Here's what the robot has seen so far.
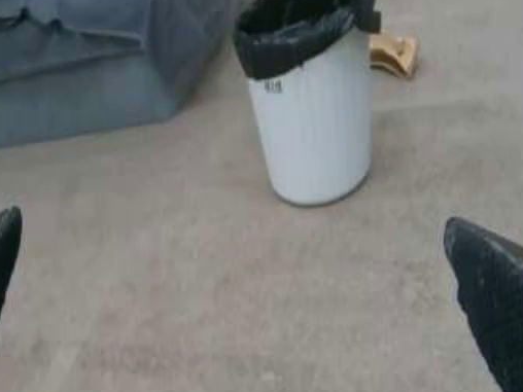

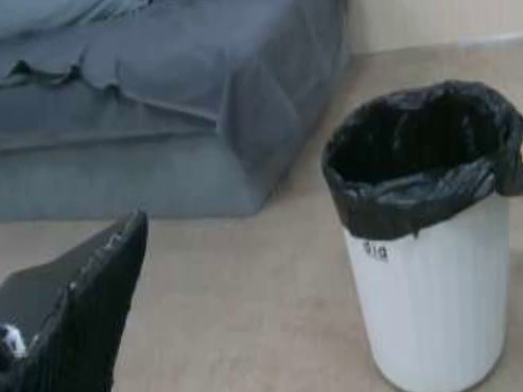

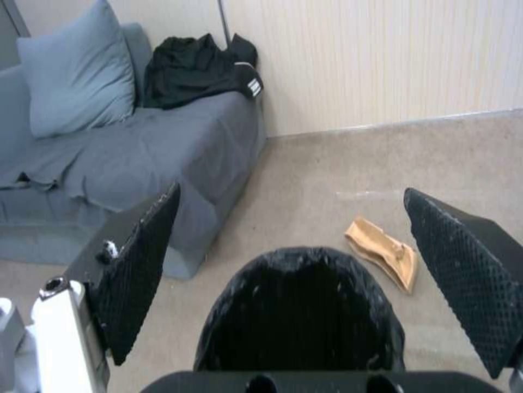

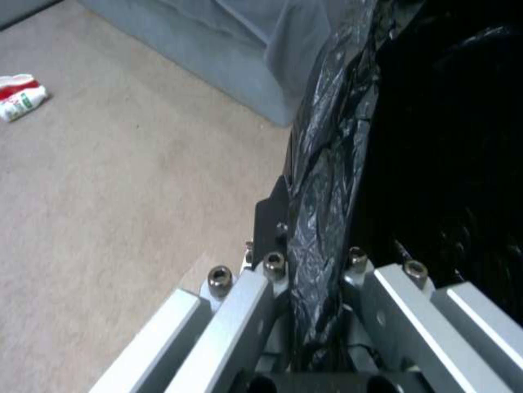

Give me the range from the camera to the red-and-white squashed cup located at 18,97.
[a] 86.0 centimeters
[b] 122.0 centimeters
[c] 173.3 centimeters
a
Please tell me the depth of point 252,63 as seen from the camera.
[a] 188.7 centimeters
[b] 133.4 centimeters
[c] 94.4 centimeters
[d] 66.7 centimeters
d
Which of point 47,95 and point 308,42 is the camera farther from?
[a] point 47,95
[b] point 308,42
a
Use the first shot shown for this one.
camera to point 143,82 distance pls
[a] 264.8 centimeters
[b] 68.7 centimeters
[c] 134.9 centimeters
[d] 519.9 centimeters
c
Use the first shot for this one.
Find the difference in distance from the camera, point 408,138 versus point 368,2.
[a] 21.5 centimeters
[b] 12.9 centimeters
a
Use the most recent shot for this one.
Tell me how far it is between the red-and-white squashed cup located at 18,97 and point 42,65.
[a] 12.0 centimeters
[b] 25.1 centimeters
b
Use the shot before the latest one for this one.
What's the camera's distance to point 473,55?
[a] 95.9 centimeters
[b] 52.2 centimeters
a
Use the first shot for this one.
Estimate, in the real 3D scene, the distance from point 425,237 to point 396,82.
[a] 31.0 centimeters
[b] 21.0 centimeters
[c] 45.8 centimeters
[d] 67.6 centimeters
c
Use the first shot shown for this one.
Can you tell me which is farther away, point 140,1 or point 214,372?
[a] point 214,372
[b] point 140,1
b
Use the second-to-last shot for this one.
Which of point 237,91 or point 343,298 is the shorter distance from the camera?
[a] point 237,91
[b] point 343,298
b
